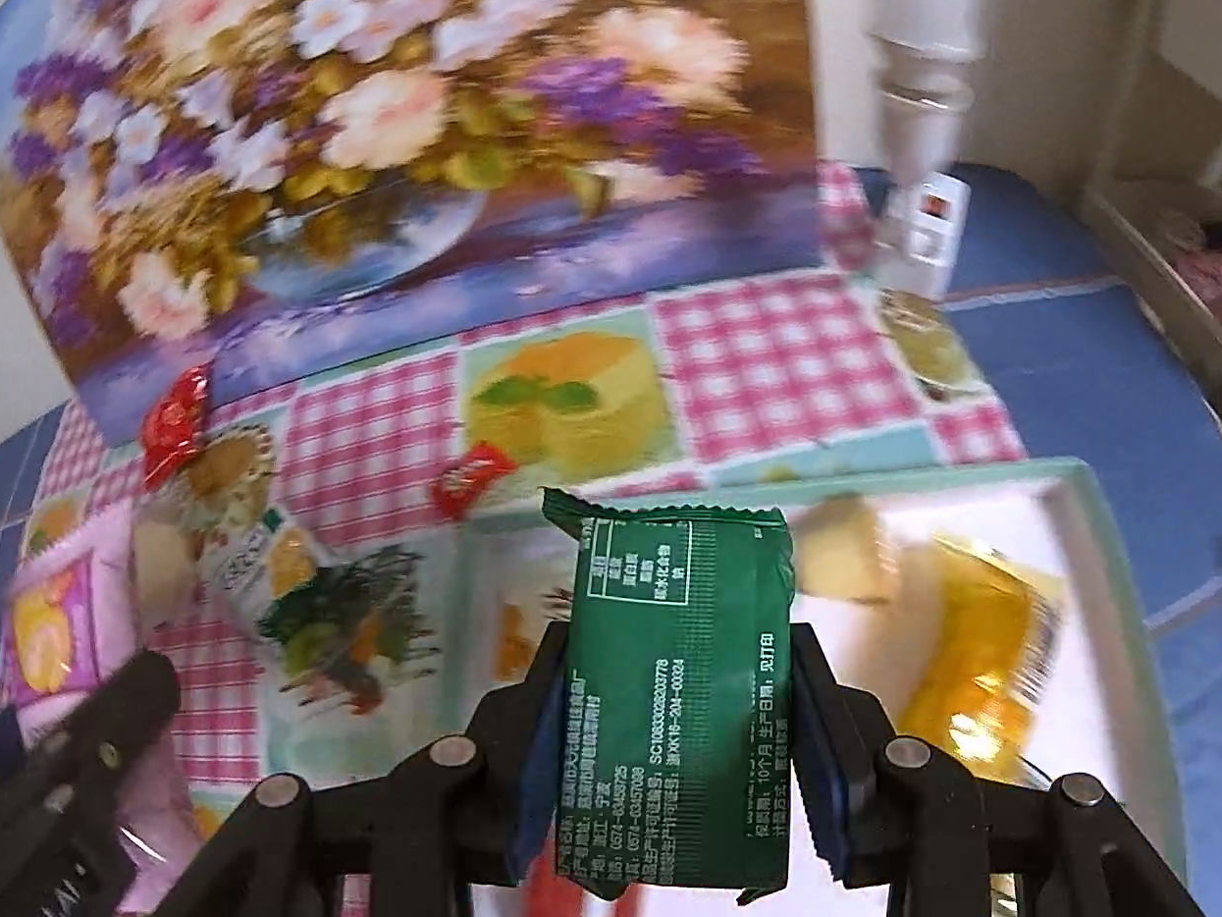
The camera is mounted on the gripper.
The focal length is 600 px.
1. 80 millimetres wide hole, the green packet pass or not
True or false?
True.
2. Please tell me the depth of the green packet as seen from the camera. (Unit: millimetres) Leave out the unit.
104
